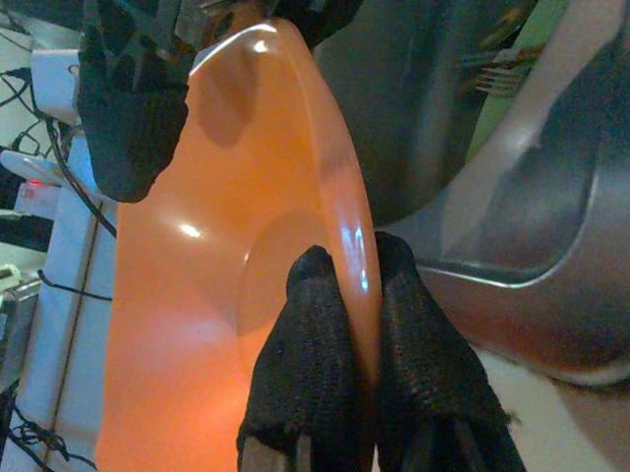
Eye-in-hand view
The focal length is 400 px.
Give a pixel on the thin orange wall, and its distance along the optical axis in centimetres. (Use "skip" if it's out of view.) -> (227, 294), 21.4 centimeters
Estimate how far from the lens point (225, 95) is. Use centimetres. -> 15.3 centimeters
